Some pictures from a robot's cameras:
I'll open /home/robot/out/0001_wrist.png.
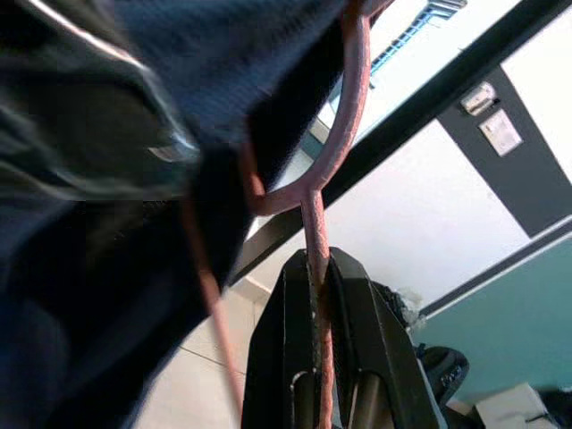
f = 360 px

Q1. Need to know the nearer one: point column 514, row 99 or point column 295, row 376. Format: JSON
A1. {"answer": "point column 295, row 376"}

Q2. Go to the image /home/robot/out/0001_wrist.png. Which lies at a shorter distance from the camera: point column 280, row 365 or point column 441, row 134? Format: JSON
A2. {"answer": "point column 280, row 365"}

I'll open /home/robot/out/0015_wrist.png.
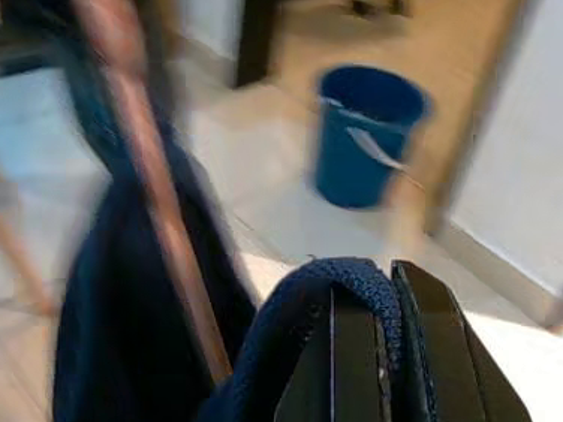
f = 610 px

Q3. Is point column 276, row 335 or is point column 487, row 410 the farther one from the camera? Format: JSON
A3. {"answer": "point column 276, row 335"}

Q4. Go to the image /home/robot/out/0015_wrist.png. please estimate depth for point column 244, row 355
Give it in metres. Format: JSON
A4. {"answer_m": 0.11}

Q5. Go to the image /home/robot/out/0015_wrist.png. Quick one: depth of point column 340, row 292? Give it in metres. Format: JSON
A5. {"answer_m": 0.09}

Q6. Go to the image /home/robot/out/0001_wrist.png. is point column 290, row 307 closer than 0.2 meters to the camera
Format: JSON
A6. {"answer": true}

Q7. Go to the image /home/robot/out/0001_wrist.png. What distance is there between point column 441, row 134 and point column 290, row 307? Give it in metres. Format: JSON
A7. {"answer_m": 1.11}

